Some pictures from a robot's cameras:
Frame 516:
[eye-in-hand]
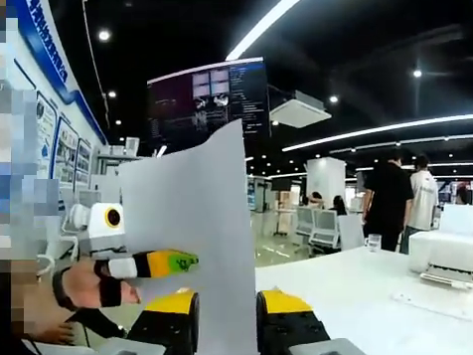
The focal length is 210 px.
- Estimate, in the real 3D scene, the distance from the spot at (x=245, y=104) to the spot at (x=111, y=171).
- Approx. 4.79 metres
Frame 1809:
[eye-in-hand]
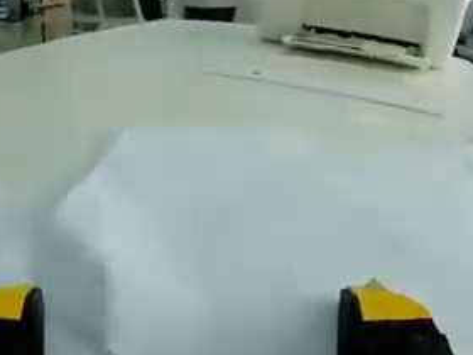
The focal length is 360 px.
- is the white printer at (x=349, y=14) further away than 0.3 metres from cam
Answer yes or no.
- Yes
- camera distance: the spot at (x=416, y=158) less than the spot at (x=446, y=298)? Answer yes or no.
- No
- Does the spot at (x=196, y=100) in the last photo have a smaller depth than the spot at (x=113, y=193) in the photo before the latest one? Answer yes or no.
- Yes
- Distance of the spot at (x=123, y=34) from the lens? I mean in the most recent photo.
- Approx. 0.73 metres
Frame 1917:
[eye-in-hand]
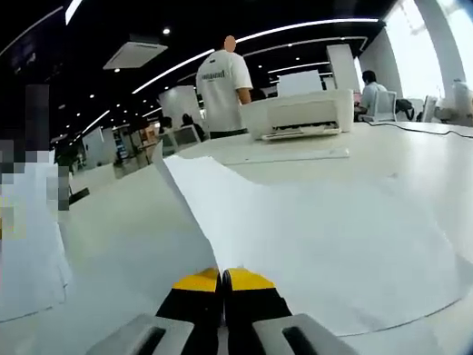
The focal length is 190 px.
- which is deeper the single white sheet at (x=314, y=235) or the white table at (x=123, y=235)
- The white table
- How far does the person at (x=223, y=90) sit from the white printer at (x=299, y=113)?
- Approx. 0.84 metres
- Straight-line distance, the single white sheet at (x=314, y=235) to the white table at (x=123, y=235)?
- Approx. 0.23 metres
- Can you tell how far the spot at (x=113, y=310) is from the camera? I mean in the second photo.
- Approx. 0.12 metres
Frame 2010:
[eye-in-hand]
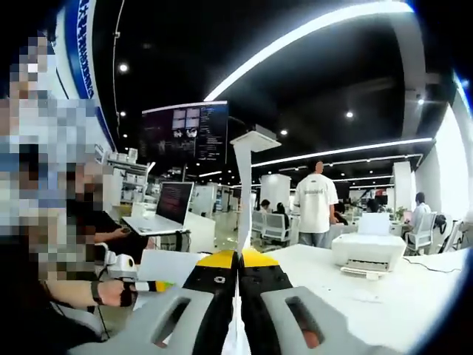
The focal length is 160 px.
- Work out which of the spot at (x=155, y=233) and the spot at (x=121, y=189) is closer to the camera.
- The spot at (x=155, y=233)
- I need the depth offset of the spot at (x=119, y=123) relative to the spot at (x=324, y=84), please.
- Approx. 1.60 metres
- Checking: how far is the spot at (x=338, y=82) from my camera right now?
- Approx. 1.63 metres
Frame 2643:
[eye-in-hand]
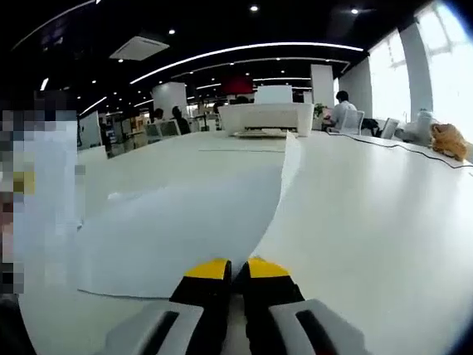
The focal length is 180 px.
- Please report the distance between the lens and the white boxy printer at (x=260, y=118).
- Approx. 0.74 metres
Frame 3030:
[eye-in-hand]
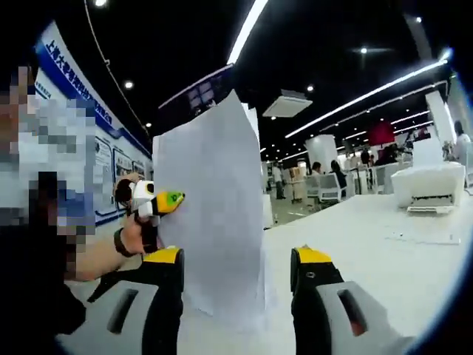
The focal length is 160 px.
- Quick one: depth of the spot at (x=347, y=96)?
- Approx. 2.85 metres
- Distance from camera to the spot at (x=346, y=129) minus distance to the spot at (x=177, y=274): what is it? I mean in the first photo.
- Approx. 4.08 metres
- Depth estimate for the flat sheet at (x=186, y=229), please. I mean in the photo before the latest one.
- Approx. 0.16 metres
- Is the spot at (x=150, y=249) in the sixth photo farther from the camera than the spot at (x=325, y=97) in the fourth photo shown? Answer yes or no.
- No
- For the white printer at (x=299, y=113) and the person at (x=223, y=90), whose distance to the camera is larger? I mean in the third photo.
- The person
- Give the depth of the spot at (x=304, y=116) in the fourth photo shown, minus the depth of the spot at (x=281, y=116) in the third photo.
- 2.11 metres
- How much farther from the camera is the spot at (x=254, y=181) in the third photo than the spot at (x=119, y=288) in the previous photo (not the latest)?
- 0.23 metres
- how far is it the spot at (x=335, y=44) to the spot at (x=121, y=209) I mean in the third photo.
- Approx. 6.17 metres
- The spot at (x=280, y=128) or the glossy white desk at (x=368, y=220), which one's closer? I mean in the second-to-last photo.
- The glossy white desk at (x=368, y=220)
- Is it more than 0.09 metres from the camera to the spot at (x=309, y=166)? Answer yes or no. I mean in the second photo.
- Yes
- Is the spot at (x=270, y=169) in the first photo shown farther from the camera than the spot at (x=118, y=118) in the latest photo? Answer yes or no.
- Yes
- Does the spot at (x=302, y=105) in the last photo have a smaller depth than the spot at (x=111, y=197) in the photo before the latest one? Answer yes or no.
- No
